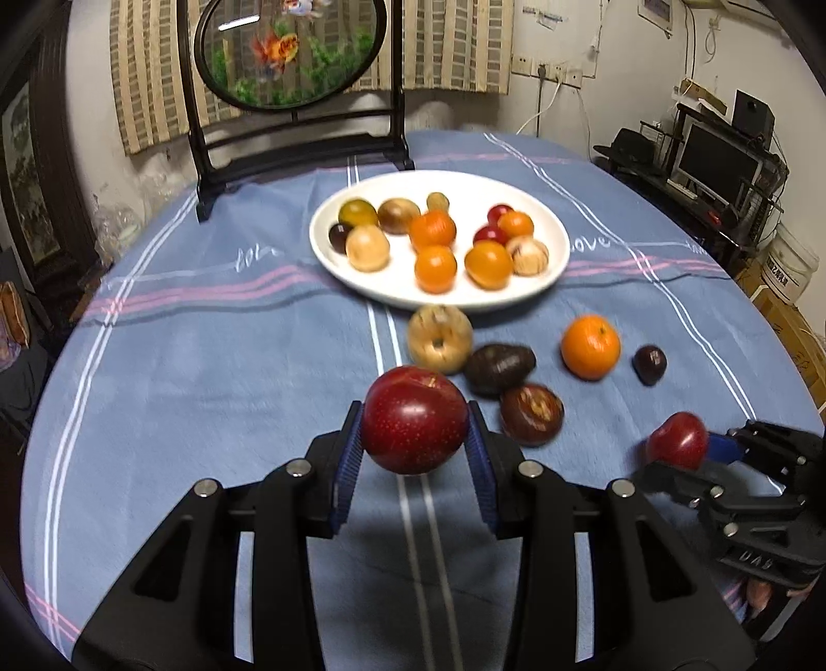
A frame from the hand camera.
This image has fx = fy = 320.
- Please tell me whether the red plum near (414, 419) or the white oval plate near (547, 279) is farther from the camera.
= white oval plate
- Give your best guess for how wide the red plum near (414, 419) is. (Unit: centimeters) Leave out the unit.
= 3.5
